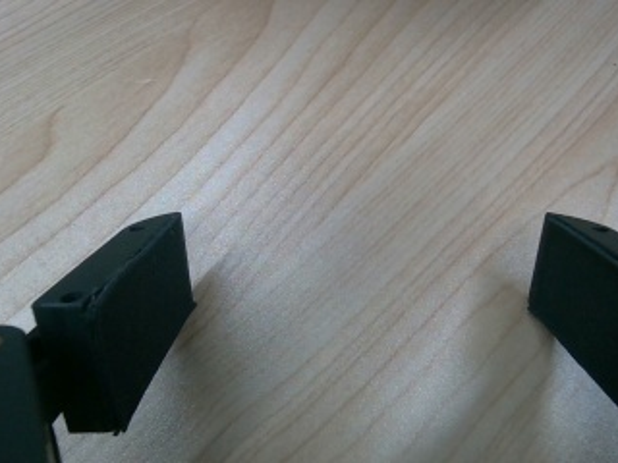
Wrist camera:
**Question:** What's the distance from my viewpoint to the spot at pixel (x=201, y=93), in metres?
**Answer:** 0.131 m

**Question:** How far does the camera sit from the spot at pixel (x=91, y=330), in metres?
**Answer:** 0.062 m

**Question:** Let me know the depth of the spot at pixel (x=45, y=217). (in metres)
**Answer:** 0.114 m

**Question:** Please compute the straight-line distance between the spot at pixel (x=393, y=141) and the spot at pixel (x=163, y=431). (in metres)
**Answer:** 0.094 m

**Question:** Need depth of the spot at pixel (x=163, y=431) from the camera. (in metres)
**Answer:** 0.091 m

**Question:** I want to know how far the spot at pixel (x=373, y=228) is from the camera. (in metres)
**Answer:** 0.109 m

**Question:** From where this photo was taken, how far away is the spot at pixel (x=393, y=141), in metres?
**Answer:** 0.121 m

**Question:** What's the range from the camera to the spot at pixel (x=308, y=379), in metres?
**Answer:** 0.094 m

